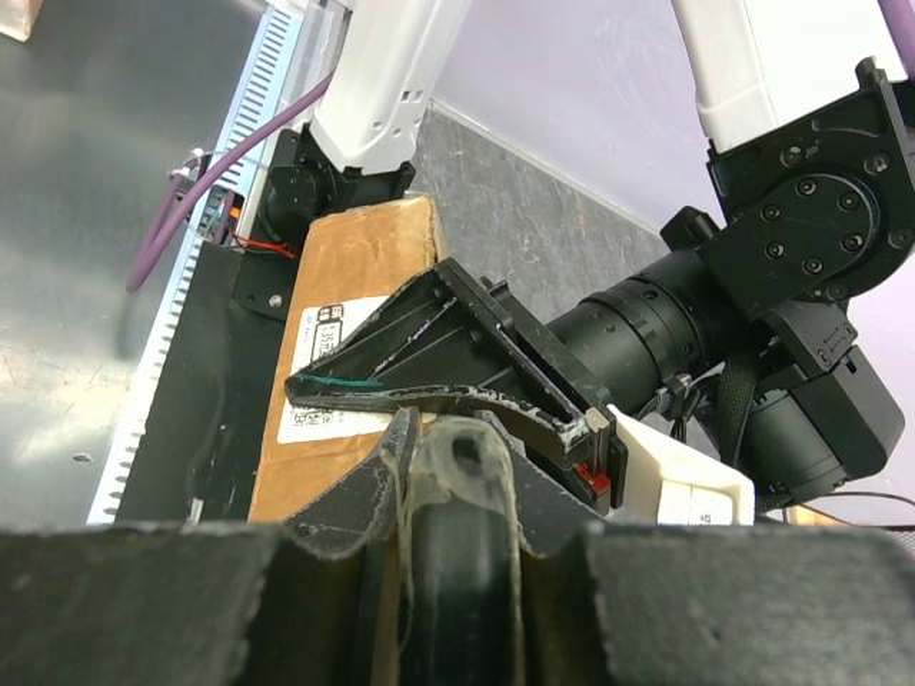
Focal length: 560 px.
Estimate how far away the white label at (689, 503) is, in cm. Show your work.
Real size ≈ 2.3 cm
Endpoints: (660, 502), (732, 505)
Apparent size = sqrt((732 - 660)^2 + (505 - 502)^2) = 72 px
Depth = focal length * real size / apparent size = 560 * 2.3 / 72 = 17.9 cm
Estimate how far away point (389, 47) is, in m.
0.32
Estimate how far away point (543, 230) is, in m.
0.74
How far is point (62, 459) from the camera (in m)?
0.38
